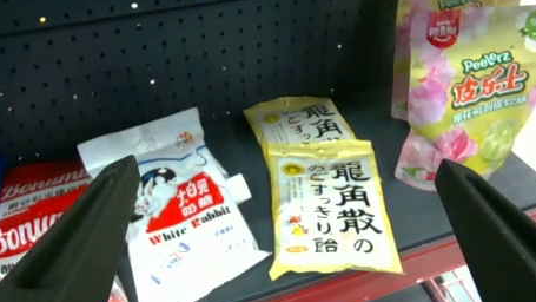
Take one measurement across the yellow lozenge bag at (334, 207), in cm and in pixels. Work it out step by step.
Physical size ≈ 12.3 cm
Endpoints: (272, 211), (384, 205)
Size in pixels = √((384 − 272)² + (211 − 205)²) = 112 px
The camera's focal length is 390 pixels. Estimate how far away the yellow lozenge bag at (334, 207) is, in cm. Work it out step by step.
Distance = focal length × physical size / size in pixels = 390 × 12.3 / 112 = 42.8 cm
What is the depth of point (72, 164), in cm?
49.2
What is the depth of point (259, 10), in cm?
46.9
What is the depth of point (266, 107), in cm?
55.8
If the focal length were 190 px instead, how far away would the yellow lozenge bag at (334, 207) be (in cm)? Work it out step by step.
Distance = focal length × physical size / size in pixels = 190 × 12.3 / 112 = 20.9 cm
